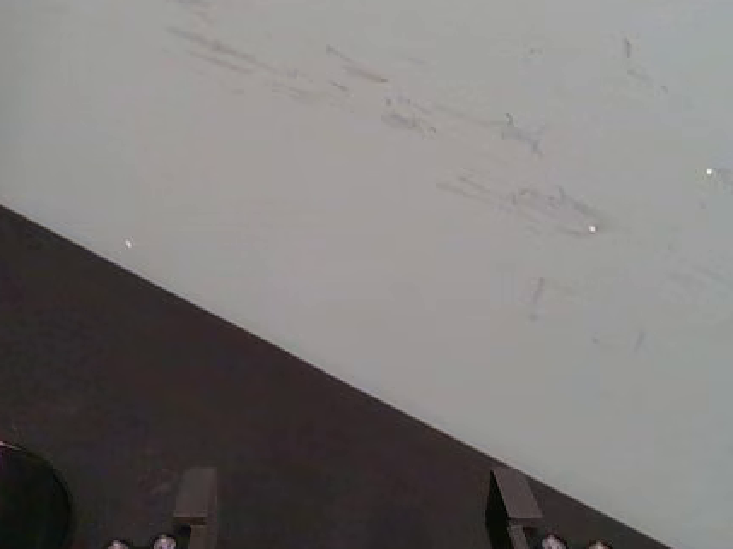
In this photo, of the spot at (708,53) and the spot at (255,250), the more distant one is the spot at (255,250).
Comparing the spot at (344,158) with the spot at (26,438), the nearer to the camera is the spot at (26,438).
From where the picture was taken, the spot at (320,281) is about 0.429 meters away.
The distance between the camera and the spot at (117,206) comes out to 0.447 meters.
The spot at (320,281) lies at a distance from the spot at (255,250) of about 0.047 meters.
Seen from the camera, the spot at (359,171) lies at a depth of 0.401 meters.
